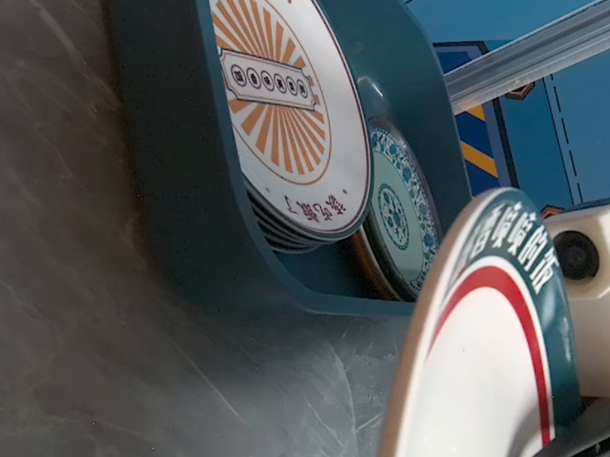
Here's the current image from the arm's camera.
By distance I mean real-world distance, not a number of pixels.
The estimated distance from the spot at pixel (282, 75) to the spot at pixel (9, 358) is 227 mm.
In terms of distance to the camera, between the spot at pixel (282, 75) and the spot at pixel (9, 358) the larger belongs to the spot at pixel (282, 75).
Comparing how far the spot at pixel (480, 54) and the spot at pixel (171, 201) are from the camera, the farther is the spot at pixel (480, 54).
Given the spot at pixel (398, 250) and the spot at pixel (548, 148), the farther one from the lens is the spot at pixel (548, 148).
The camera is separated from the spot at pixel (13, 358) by 202 mm.
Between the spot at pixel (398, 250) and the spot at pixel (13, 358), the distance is 311 mm.
